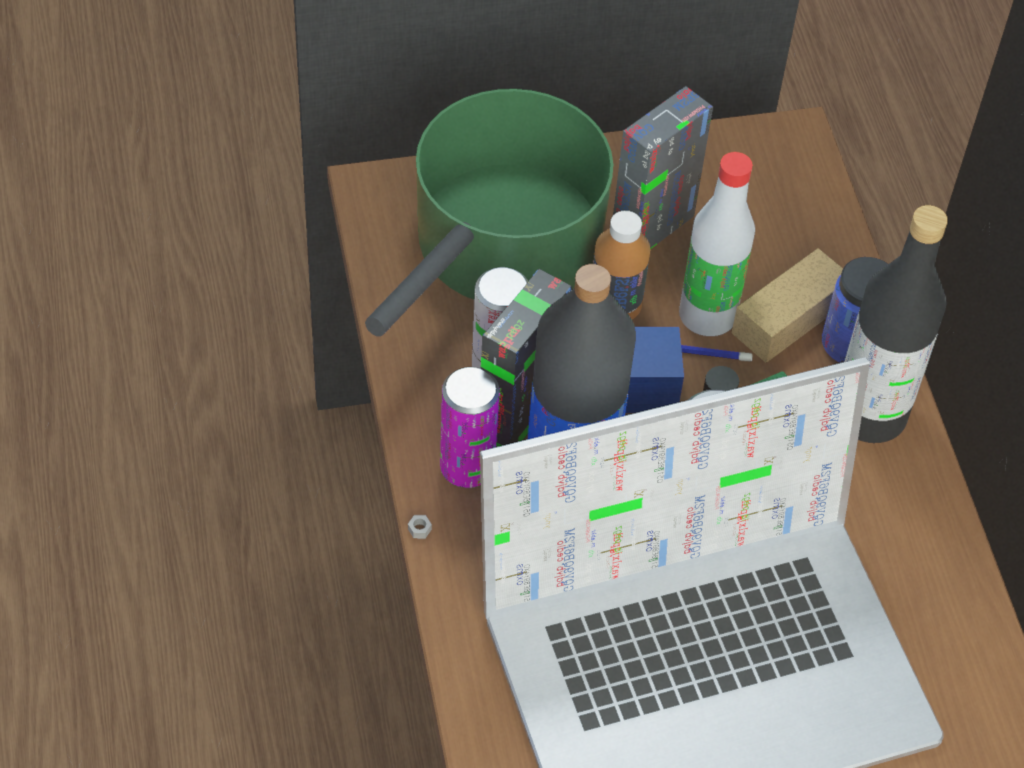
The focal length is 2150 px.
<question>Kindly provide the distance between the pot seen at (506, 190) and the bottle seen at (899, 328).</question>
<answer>I'd say 0.51 meters.</answer>
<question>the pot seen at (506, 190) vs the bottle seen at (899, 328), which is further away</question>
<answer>The pot, by depth.</answer>
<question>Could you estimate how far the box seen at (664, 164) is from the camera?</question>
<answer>I'd estimate 2.16 meters.</answer>
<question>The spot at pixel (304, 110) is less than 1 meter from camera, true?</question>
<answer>No</answer>
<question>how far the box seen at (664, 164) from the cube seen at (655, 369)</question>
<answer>Straight line: 0.21 meters.</answer>
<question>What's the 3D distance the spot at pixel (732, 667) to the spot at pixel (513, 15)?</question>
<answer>Close to 0.82 meters.</answer>
